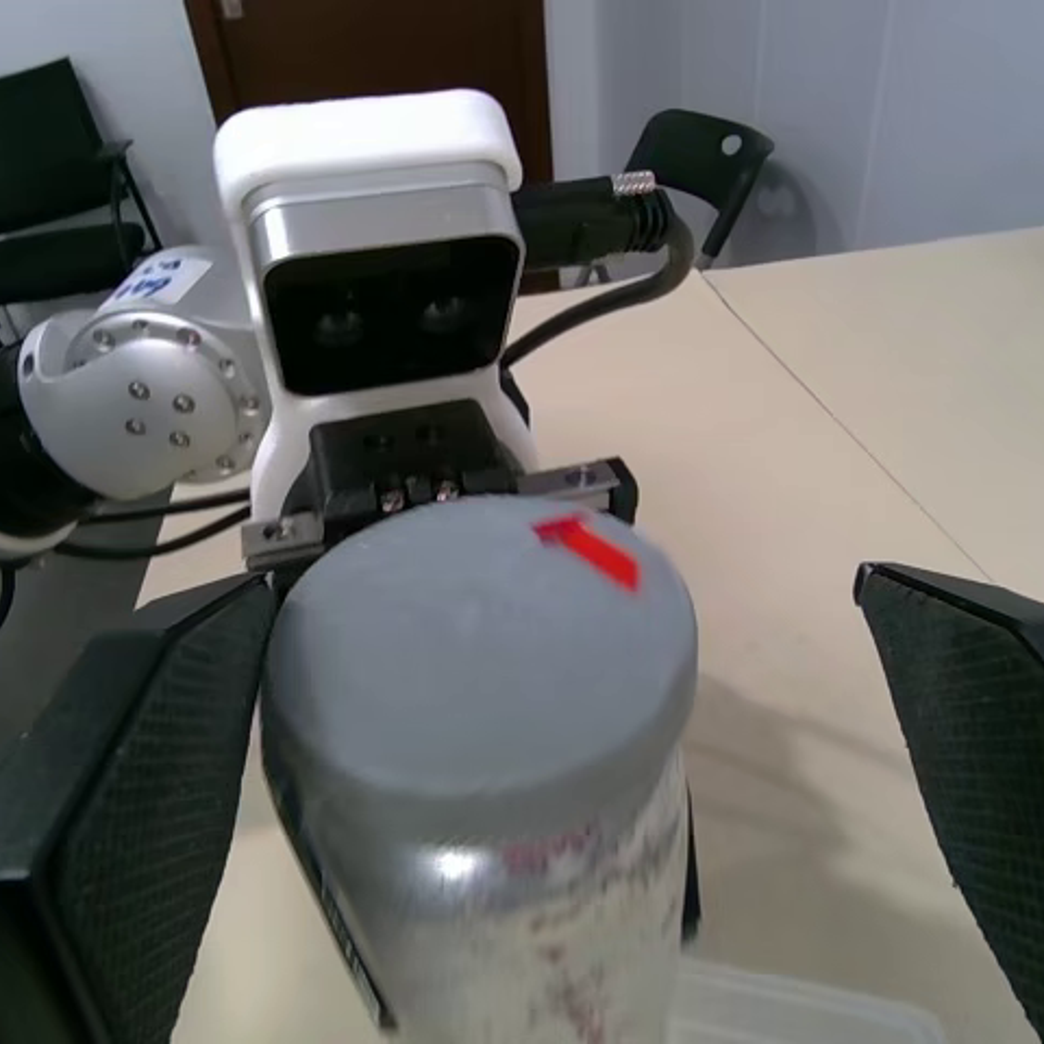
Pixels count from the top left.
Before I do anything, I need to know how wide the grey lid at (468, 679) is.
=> 4.6 cm
